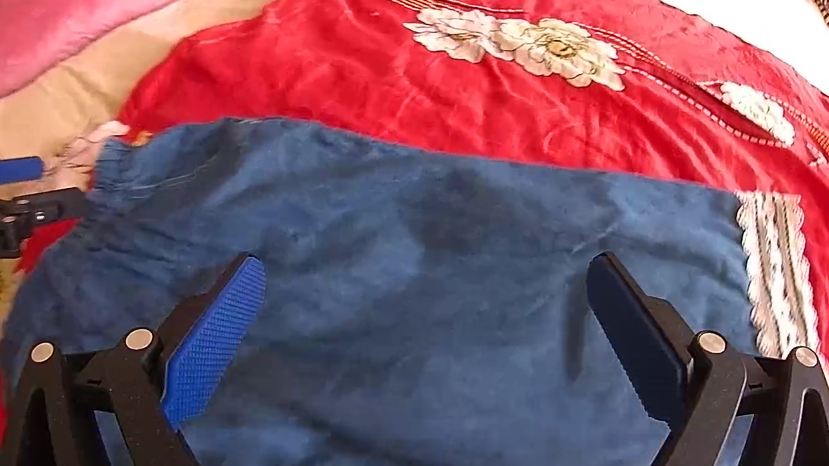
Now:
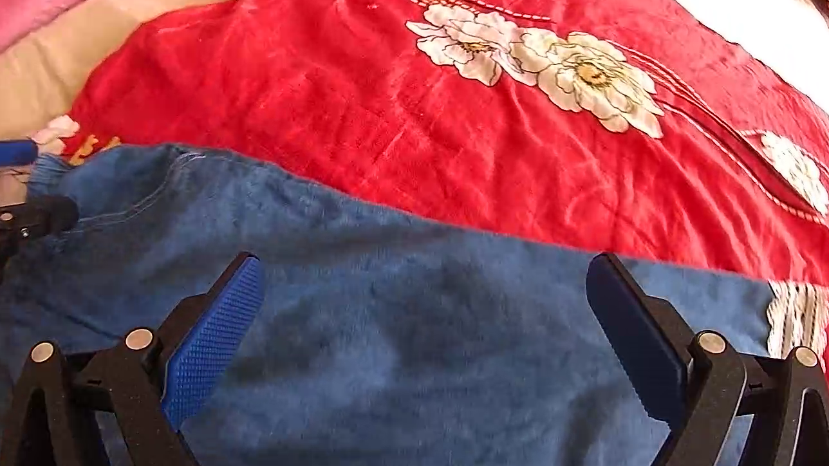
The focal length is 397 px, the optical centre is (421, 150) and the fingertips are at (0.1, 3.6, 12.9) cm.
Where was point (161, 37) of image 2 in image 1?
[203, 47]
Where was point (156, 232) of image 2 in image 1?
[222, 181]
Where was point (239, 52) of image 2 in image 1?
[273, 52]
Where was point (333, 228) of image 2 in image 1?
[365, 160]
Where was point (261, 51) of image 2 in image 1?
[290, 51]
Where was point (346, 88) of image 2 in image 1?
[362, 71]
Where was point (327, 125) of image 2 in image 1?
[351, 97]
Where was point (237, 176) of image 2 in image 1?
[289, 130]
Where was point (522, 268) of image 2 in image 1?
[513, 176]
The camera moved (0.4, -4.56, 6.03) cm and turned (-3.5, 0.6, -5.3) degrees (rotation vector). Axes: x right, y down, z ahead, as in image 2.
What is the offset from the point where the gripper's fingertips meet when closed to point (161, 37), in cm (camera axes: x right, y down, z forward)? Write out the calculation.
Same point in image 1: (203, 47)
Lens distortion: too large to triangulate
Depth ≈ 24.1 cm
Right of the camera ≈ -19.4 cm
Down from the camera ≈ -8.4 cm
Offset = (right, down, depth) - fingertips = (-19.4, -8.4, 24.1) - (0.1, 3.6, 12.9) = (-19.5, -12.0, 11.2) cm
Between the fingers? no
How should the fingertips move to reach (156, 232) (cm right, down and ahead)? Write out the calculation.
Same point in image 1: (222, 181)
Lens distortion: too large to triangulate
Depth ≈ 14.3 cm
Right of the camera ≈ -11.7 cm
Down from the camera ≈ 3.6 cm
Offset = (right, down, depth) - fingertips = (-11.7, 3.6, 14.3) - (0.1, 3.6, 12.9) = (-11.8, 0.0, 1.4) cm
Between the fingers? no
